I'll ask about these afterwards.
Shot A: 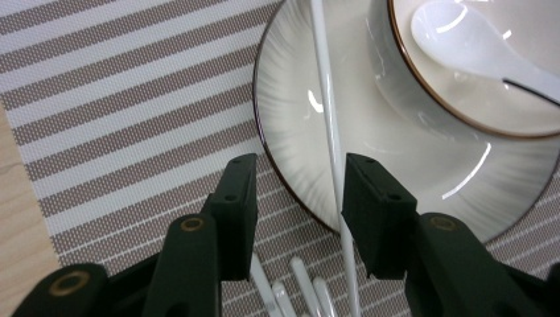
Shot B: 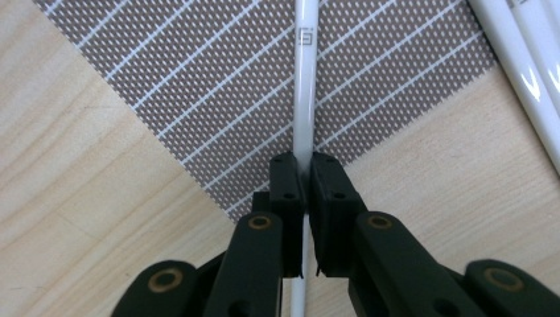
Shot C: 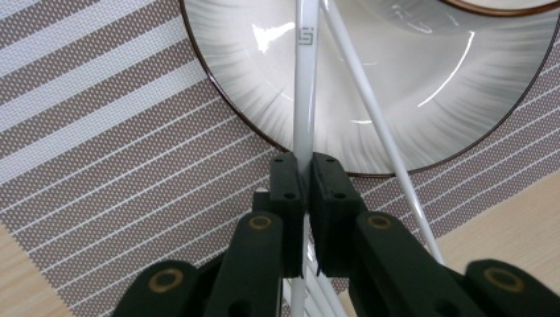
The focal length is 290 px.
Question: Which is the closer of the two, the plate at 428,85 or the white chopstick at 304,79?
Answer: The white chopstick

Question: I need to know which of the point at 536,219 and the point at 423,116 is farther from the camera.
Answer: The point at 536,219

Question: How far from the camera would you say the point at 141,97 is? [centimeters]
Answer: Approximately 15.0 cm

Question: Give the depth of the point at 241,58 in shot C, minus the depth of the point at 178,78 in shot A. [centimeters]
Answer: -3.8 cm

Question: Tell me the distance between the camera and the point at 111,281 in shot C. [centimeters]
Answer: Approximately 16.1 cm

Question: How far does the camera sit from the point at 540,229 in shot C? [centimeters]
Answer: Approximately 19.3 cm

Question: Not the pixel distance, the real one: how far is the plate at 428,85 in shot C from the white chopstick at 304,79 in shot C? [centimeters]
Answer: Approximately 10.7 cm

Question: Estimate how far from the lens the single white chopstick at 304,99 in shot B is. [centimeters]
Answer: Approximately 9.5 cm

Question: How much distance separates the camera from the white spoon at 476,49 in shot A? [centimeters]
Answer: Approximately 15.3 cm

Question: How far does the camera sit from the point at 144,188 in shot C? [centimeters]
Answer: Approximately 15.6 cm

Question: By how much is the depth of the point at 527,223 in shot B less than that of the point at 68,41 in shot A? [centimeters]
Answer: 6.0 cm

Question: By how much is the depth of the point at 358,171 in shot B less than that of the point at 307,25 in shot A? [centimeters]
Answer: 6.7 cm

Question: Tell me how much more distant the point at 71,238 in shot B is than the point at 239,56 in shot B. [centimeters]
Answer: Approximately 2.2 cm

